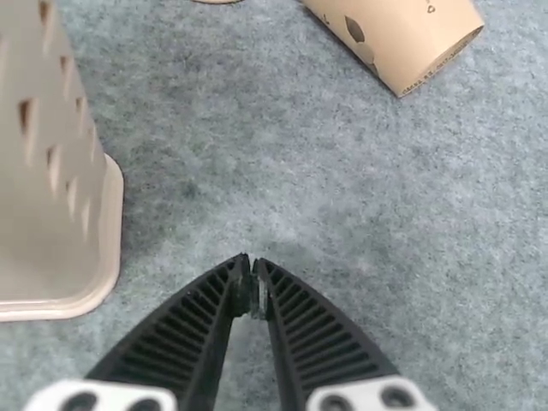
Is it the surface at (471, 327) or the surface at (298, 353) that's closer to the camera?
The surface at (298, 353)

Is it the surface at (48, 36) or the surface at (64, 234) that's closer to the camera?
The surface at (48, 36)

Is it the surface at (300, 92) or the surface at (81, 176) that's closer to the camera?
The surface at (81, 176)

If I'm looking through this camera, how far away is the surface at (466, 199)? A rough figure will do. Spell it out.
Two hundred ten millimetres

